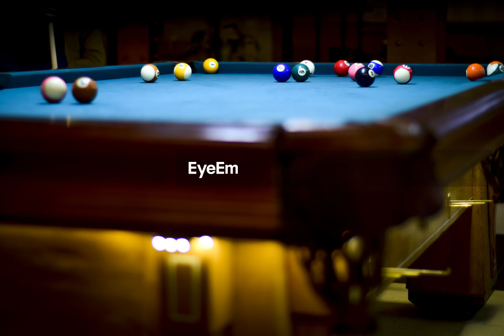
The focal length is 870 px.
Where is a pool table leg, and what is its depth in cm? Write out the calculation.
Location: (461, 260)
Edges: (438, 314), (480, 166)
Size in pixels = sqrt((480 - 438)^2 + (314 - 166)^2) = 154 px
True size ≈ 58.4 cm
Depth = focal length * true size / size in pixels = 870 * 58.4 / 154 = 329.9 cm
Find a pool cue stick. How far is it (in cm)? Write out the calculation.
Location: (52, 47)
Edges: (50, 22), (54, 68)
Size in pixels = sqrt((54 - 50)^2 + (68 - 22)^2) = 46 px
True size ≈ 20.2 cm
Depth = focal length * true size / size in pixels = 870 * 20.2 / 46 = 382.0 cm
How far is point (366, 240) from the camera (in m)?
1.727
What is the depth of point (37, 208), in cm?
183.2
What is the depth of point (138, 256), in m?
1.989
